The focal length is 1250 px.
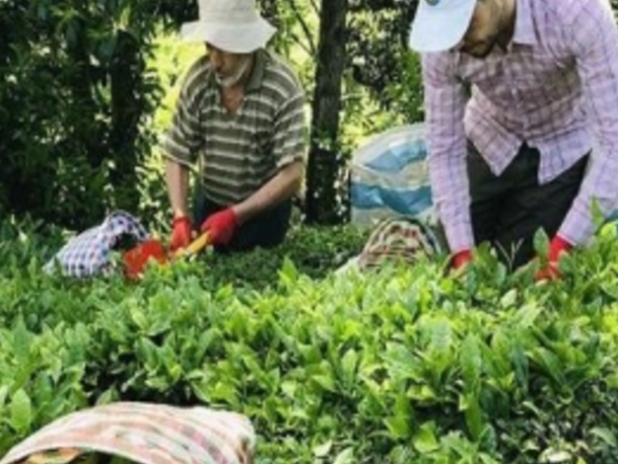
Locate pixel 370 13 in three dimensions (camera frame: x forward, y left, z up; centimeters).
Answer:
(837, -40, 143)

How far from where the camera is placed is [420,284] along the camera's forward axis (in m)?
3.48

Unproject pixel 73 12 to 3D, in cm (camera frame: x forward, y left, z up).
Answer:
(555, 105, 97)

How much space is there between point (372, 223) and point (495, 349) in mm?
2422

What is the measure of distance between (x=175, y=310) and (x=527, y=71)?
4.61 feet

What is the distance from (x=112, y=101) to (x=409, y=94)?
1.94m

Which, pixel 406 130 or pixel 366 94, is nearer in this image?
pixel 406 130

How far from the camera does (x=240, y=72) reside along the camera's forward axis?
5124 mm

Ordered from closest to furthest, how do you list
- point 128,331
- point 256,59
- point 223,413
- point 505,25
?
point 223,413, point 128,331, point 505,25, point 256,59

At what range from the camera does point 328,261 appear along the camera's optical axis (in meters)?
5.45

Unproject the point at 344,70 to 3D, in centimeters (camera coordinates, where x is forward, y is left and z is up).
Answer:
(804, -22, 102)

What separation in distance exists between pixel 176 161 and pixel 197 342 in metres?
2.33

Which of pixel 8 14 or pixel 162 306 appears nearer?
pixel 162 306

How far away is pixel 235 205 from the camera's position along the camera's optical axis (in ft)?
17.3

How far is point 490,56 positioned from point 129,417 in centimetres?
216

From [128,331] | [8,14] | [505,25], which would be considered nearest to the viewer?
[128,331]

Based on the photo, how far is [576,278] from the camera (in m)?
3.61

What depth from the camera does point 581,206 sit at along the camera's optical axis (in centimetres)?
383

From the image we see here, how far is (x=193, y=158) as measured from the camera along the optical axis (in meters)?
5.43

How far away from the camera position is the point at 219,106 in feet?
17.1

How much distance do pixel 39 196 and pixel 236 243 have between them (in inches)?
65.1

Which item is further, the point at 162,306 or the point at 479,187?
the point at 479,187

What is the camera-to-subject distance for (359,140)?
796 centimetres
